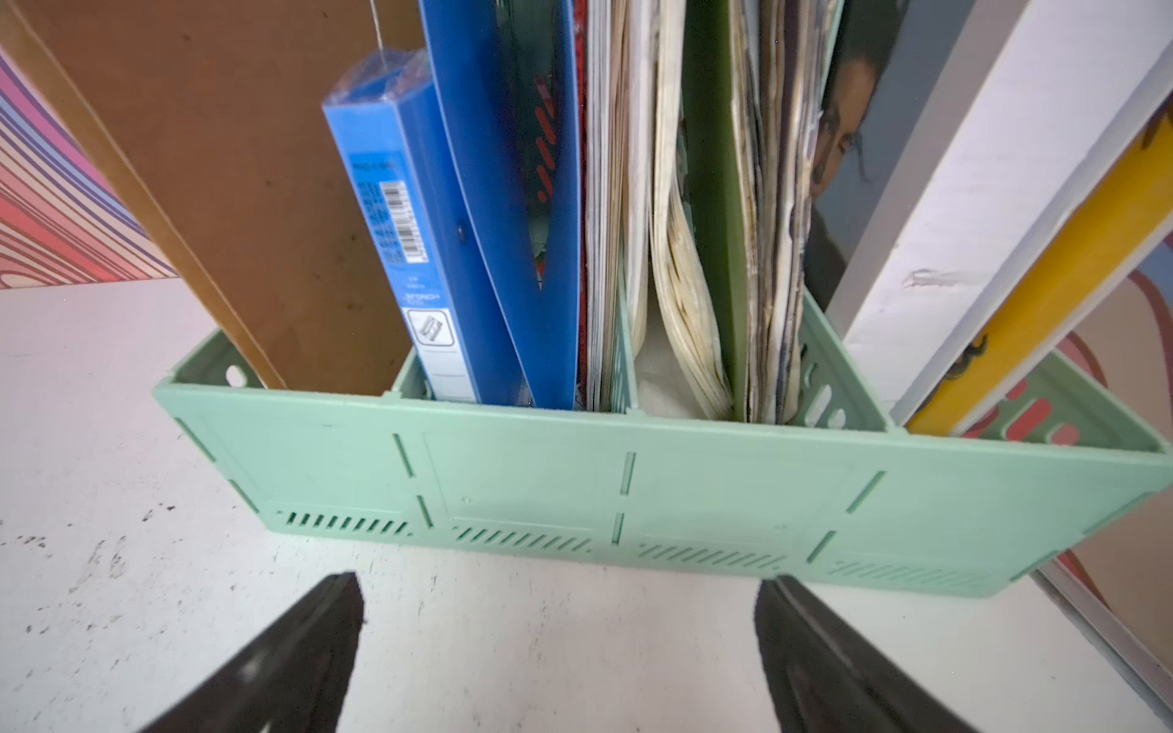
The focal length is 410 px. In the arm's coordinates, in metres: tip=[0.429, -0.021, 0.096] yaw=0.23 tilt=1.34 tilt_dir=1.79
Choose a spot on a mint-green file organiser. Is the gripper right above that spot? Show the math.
Mint-green file organiser: pixel (635, 481)
Going straight down, the gripper lands at: (565, 706)
Offset right in the image ≈ 0.023 m
Offset up in the image ≈ 0.049 m
Image right, in the arm's axes = (cos(yaw), sin(yaw)) = (cos(0.23), sin(0.23)) = (0.974, 0.228)
Image up, in the arm's axes = (-sin(yaw), cos(yaw)) = (-0.228, 0.974)
Move = offset right × image right + offset up × image up = 0.023 × (0.974, 0.228) + 0.049 × (-0.228, 0.974) = (0.011, 0.053) m
Goal = tip + move = (0.429, -0.021) + (0.011, 0.053) = (0.440, 0.032) m
Length of the move = √(0.011² + 0.053²) = 0.054 m
Lined up (within 0.02 m)? 0.054 ≥ 0.02, so no
